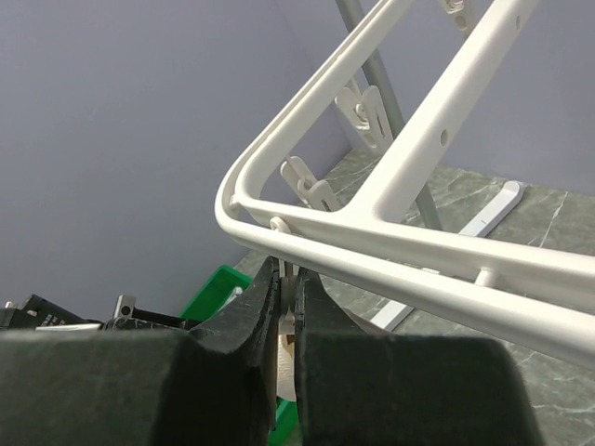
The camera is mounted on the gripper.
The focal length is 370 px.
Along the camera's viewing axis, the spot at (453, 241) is 9 centimetres out.
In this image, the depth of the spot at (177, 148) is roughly 77 centimetres.
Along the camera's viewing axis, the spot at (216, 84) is 78 centimetres out.
